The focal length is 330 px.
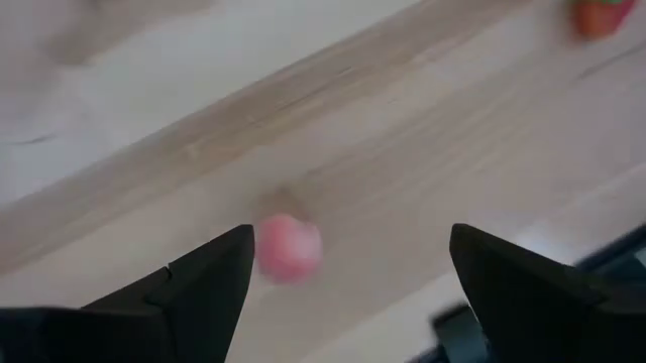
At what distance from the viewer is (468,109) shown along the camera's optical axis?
16.8cm

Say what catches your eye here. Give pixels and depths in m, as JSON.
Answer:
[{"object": "pink ball", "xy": [290, 248], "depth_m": 0.145}]

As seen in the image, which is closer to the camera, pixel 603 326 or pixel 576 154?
pixel 603 326

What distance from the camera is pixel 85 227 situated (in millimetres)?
148

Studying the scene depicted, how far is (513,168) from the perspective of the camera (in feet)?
0.597

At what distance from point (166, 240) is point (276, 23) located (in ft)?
0.370

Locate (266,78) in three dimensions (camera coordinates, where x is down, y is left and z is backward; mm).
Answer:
(-48, 26, -147)

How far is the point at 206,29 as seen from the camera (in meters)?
0.138

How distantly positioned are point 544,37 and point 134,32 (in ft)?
0.638

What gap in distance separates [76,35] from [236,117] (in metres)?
0.069

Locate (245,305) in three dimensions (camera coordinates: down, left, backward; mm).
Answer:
(64, 42, -173)

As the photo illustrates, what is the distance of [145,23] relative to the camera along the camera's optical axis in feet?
0.437

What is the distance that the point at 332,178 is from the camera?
6.47 inches

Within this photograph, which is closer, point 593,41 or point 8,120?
point 8,120

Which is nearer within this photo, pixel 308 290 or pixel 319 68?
pixel 319 68

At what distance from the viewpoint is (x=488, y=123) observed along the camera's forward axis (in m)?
0.172

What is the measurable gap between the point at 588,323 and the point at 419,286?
137 mm

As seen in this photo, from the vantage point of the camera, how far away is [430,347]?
0.201m
